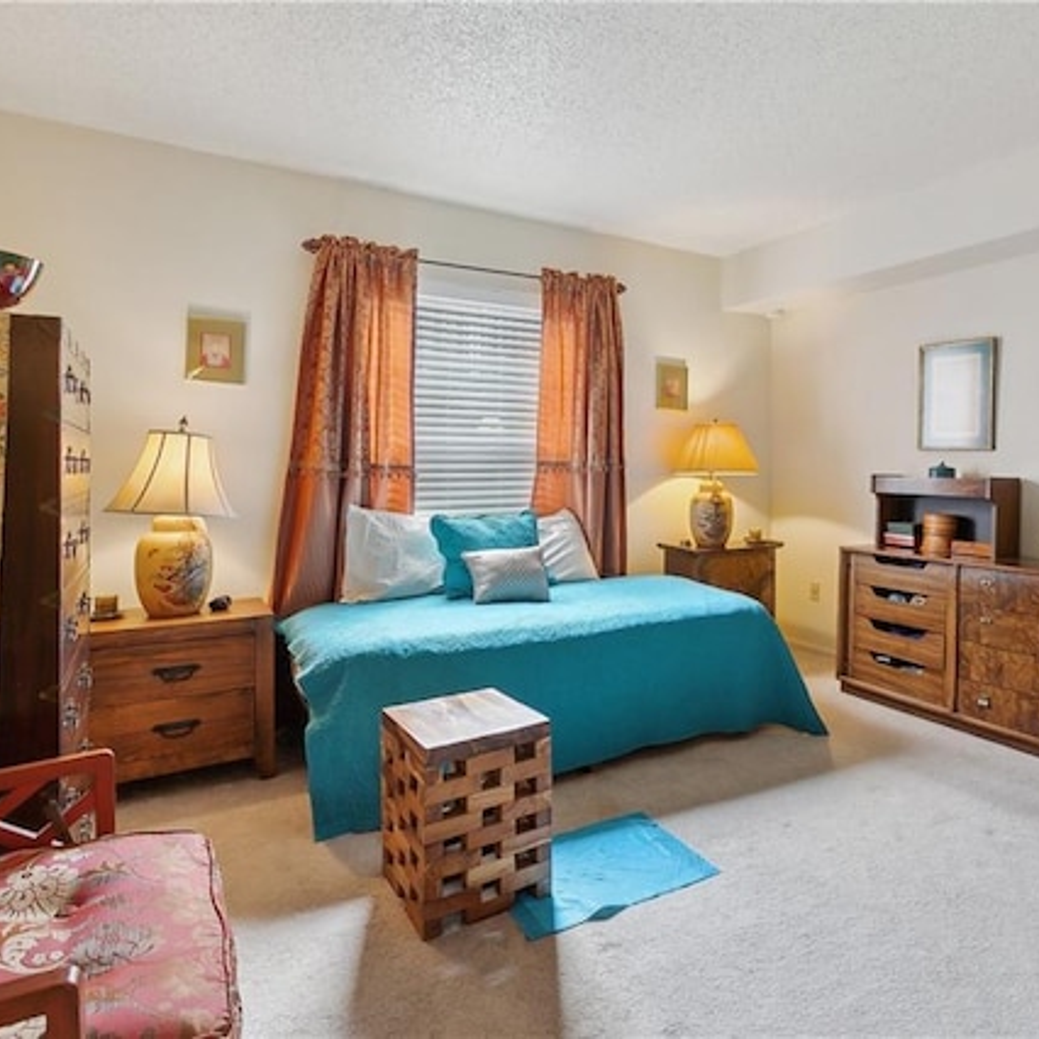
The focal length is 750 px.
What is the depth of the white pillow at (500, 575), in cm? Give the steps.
Edges: (469, 574), (547, 575)
Physical span ~ 34.6 cm
Apparent span = sqrt((547 - 469)**2 + (575 - 574)**2) = 78 px
Depth = focal length * physical span / apparent span = 750 * 34.6 / 78 = 332.7 cm
